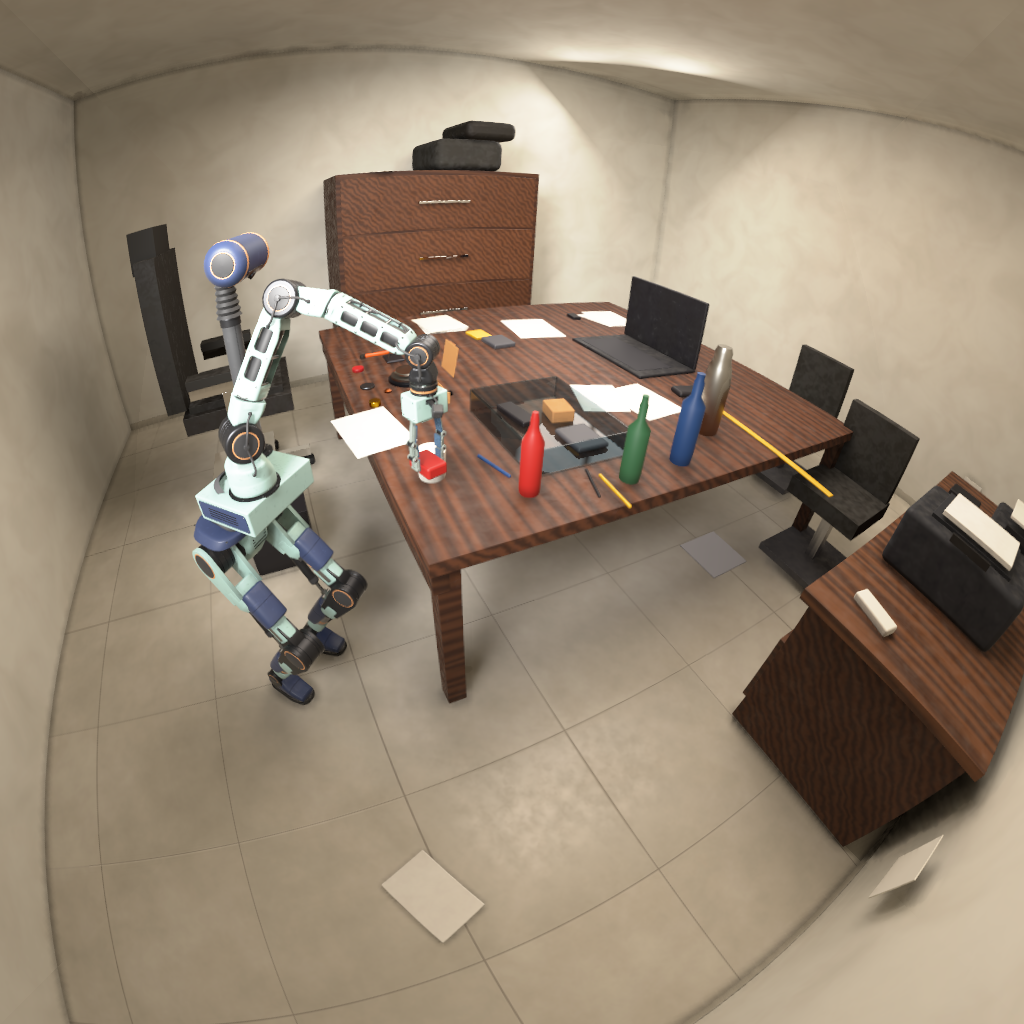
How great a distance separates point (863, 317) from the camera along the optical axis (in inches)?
110.87

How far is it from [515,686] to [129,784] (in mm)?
1561

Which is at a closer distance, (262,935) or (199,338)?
(262,935)

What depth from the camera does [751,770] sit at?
1418 millimetres

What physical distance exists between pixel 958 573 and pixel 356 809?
2.025 metres

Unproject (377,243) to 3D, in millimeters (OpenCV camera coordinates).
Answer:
(-882, -1760, 2728)

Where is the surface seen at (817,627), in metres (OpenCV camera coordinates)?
(0.896, 0.339, 1.184)

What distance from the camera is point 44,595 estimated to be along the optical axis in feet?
4.920

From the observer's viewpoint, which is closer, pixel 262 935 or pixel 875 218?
pixel 262 935

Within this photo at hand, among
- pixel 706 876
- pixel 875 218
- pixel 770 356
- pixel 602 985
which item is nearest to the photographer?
pixel 602 985

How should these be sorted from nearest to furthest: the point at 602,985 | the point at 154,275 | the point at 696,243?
the point at 602,985 → the point at 154,275 → the point at 696,243

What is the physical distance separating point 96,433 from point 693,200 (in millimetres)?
5579

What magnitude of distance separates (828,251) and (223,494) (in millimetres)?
4267

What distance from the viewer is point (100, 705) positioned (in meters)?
1.376

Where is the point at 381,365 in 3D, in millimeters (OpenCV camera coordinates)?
(-626, -703, 2174)

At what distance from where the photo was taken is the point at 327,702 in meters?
1.594

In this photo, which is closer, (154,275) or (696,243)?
(154,275)

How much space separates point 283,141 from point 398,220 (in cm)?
127.1

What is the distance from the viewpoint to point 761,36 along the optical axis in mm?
1494

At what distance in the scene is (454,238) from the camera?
2.938 meters

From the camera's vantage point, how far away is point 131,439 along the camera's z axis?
306.2cm

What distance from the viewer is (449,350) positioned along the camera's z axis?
180.1 cm

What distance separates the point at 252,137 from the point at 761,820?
4.831 metres
